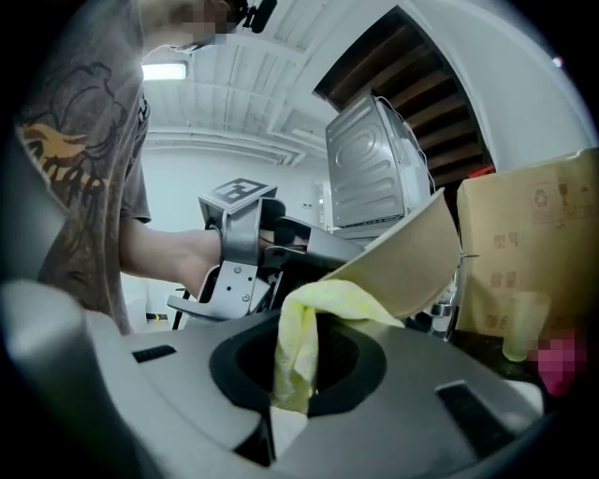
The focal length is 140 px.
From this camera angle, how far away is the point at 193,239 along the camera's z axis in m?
0.11

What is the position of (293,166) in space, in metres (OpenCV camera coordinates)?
(-0.128, -1.298, 2.446)

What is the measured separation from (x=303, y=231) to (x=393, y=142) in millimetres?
773

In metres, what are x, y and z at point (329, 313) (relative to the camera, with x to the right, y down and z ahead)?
(0.019, 0.050, 0.084)

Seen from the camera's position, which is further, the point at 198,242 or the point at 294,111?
the point at 294,111

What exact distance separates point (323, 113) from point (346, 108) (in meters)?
0.88

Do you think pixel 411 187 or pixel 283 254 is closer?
pixel 283 254

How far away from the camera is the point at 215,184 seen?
1820 mm

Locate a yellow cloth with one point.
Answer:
(301, 339)

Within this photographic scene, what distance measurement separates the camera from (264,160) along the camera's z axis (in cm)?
220.2

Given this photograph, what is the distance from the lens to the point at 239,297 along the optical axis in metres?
0.09

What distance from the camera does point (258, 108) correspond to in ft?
4.76

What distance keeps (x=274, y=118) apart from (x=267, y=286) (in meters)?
1.97

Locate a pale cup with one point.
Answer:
(524, 325)

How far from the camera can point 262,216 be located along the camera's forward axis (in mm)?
131

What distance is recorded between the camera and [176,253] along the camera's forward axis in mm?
104

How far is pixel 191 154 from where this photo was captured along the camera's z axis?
5.373 feet

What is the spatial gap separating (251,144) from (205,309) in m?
2.36

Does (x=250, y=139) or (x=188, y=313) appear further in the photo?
(x=250, y=139)
